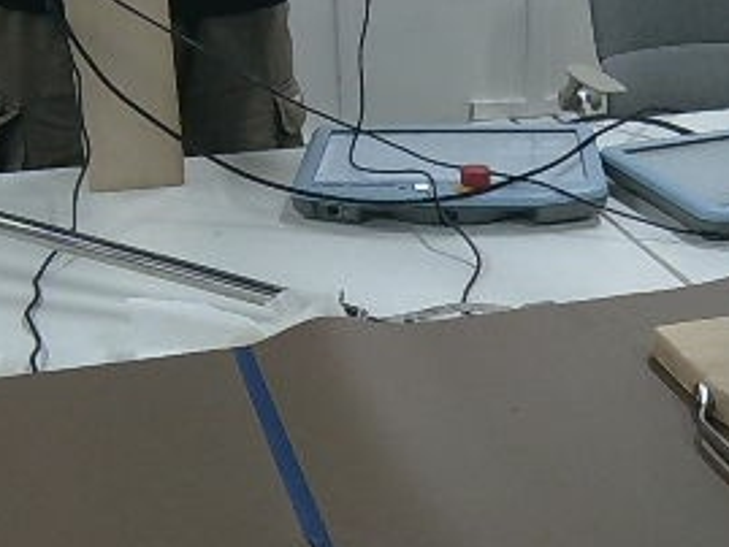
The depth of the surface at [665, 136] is 1.34 metres.
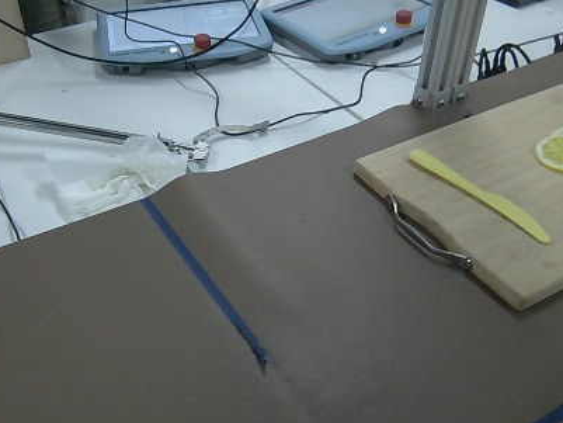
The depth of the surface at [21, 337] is 0.53 metres.
